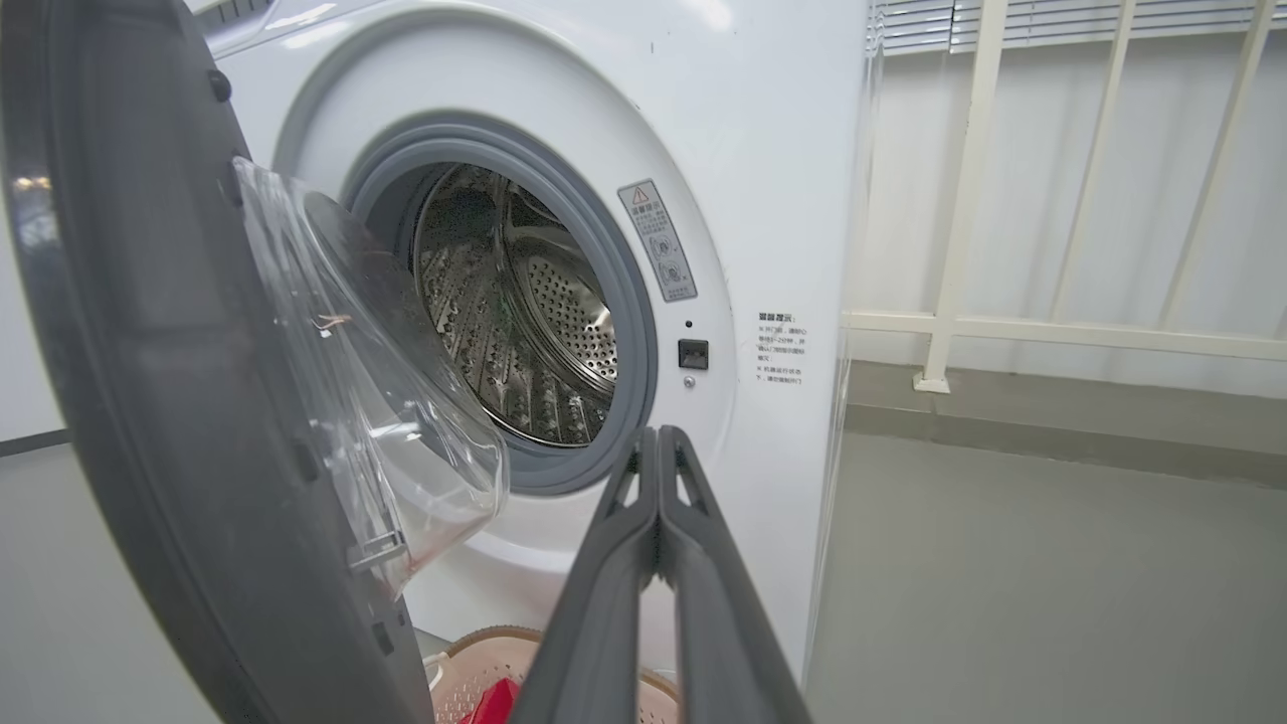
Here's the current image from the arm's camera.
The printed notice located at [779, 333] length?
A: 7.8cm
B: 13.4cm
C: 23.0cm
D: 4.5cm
D
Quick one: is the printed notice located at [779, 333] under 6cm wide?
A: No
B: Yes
B
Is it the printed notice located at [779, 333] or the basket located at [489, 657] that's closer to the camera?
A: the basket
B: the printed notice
B
